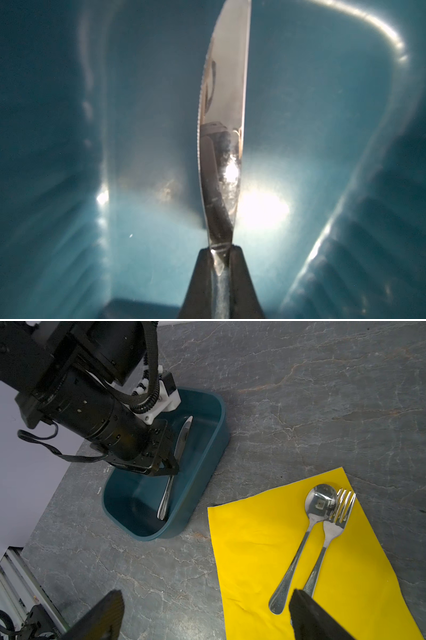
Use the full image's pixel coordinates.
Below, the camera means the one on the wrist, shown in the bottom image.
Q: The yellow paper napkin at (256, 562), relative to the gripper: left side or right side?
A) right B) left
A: A
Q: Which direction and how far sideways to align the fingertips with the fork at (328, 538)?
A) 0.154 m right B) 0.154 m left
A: A
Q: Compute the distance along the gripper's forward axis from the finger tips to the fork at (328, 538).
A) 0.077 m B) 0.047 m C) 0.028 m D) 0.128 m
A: D
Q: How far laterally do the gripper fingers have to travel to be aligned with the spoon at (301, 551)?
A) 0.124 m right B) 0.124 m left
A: A
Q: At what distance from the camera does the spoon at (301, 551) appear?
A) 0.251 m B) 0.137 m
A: A
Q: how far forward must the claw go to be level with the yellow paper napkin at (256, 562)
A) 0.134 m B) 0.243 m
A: A
